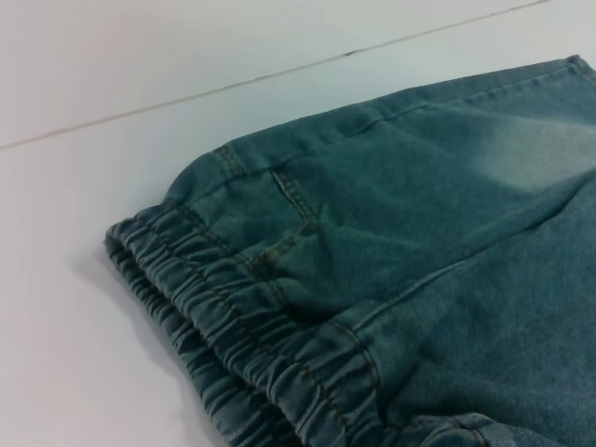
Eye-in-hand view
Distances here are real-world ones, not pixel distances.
Measured point to point, pixel (564,408) and pixel (438,190) are 16 cm apart.
Measured point to point, pixel (540,268) and pixel (410,399) are 12 cm apart.
Measured point to point, pixel (486,101) and pixel (441,147) are 9 cm apart.
The range from the camera to pixel (410,399) is 24 cm.
